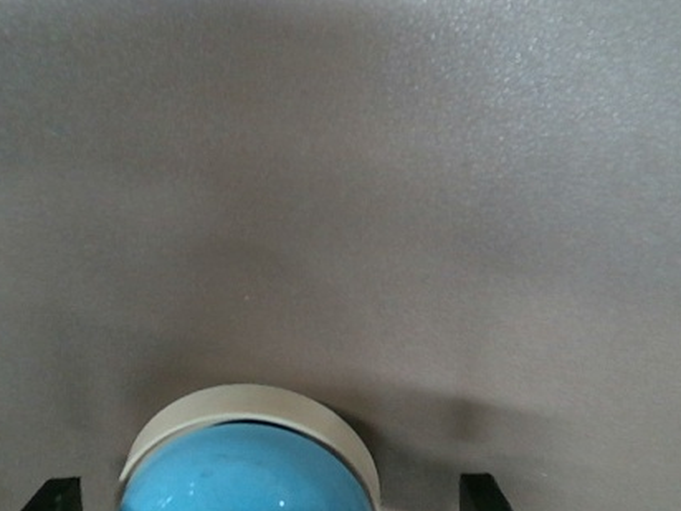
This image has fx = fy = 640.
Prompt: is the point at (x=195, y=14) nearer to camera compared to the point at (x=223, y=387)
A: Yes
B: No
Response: A

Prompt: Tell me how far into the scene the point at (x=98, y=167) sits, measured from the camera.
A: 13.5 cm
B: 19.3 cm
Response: A

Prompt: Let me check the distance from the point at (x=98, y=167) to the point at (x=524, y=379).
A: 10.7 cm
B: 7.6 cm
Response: A

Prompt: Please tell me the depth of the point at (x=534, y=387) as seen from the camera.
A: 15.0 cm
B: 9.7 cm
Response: A

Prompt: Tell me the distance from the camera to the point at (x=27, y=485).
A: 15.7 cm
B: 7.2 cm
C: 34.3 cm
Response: A

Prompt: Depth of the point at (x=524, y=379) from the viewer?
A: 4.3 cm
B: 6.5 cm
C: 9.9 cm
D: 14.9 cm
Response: D

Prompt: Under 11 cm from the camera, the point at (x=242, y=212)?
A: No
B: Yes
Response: A

